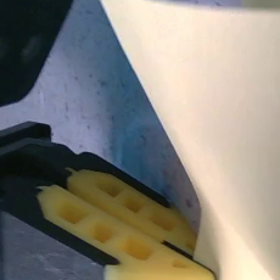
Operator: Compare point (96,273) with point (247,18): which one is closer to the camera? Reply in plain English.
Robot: Between point (96,273) and point (247,18), the lens is nearest to point (247,18).
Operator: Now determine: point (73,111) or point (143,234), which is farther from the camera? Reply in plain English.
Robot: Between point (73,111) and point (143,234), the greater distance from the camera belongs to point (73,111).
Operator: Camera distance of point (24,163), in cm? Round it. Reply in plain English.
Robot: The z-distance from the camera to point (24,163) is 18 cm.
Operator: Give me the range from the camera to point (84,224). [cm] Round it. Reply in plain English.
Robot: The camera is separated from point (84,224) by 15 cm.
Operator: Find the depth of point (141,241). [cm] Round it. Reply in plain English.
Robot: The depth of point (141,241) is 15 cm.
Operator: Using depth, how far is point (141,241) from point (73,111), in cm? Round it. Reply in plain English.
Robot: distance from point (141,241) to point (73,111) is roughly 15 cm
